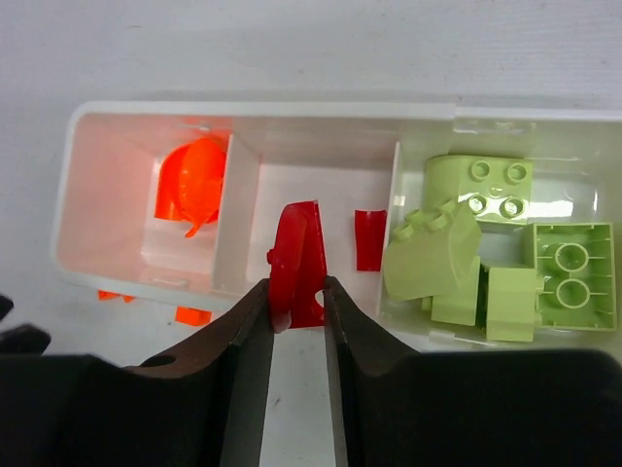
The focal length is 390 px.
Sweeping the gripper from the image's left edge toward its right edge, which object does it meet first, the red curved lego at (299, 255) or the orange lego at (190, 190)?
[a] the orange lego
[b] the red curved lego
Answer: a
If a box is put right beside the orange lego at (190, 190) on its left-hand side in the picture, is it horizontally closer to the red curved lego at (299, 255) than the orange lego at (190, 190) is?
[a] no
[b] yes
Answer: a
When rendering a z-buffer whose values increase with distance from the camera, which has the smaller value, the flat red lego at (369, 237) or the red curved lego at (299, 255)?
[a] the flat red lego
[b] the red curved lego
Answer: b
